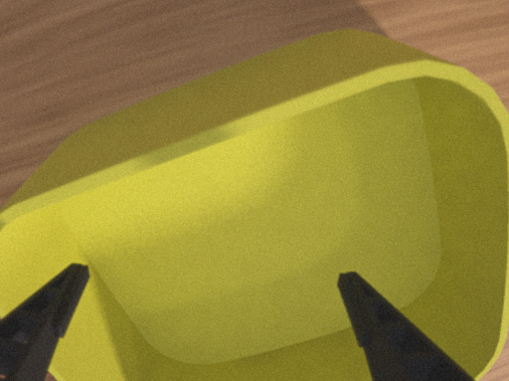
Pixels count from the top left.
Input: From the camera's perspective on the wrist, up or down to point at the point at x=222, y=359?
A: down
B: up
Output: A
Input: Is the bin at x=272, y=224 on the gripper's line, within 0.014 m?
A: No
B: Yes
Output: A
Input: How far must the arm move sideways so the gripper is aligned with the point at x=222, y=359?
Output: Right by 0.004 m.
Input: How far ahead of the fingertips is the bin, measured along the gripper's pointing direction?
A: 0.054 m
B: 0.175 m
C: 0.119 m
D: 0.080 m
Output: A
